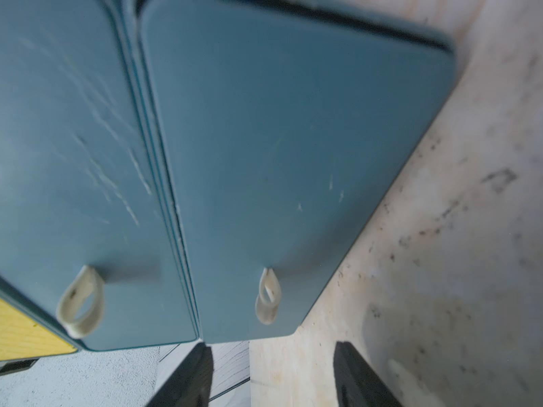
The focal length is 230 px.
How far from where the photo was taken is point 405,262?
75 millimetres

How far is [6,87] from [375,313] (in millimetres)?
123

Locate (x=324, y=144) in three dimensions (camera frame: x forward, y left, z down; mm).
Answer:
(66, -15, -16)

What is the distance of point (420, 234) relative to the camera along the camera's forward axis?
2.72 inches

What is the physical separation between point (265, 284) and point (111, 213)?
0.224 ft

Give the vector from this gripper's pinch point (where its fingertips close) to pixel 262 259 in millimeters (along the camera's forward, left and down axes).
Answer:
(12, 11, -30)

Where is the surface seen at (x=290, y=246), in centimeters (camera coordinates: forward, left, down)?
(10.1, -0.9, 1.8)

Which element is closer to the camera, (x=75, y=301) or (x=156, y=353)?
(x=75, y=301)

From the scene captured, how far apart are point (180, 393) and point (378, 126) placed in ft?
0.293

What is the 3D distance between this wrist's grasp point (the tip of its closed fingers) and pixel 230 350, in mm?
603

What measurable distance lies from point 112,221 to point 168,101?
0.049 m

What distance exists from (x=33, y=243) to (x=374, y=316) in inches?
5.12

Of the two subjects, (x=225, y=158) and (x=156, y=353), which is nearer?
(x=225, y=158)

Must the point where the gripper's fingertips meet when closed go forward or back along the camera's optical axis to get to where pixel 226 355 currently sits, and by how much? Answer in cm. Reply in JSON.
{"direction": "forward", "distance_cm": 49.9}

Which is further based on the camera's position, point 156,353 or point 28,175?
point 156,353

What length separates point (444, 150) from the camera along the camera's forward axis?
0.061m

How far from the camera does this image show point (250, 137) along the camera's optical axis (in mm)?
61

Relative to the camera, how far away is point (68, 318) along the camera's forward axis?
8.8 cm

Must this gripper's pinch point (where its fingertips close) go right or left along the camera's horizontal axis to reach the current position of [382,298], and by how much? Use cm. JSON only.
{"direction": "right", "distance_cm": 3.6}

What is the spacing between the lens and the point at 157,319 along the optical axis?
0.137 meters

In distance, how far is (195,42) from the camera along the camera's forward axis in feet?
0.151

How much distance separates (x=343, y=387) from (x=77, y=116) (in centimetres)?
10.9

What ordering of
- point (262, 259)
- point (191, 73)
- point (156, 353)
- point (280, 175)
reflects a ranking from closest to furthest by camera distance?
point (191, 73), point (280, 175), point (262, 259), point (156, 353)

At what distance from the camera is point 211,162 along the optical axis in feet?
0.217

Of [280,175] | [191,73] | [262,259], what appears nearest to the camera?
[191,73]

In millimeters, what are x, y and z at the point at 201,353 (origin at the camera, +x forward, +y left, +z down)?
(81, 25, 51)

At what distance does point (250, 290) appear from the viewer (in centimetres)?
12.4
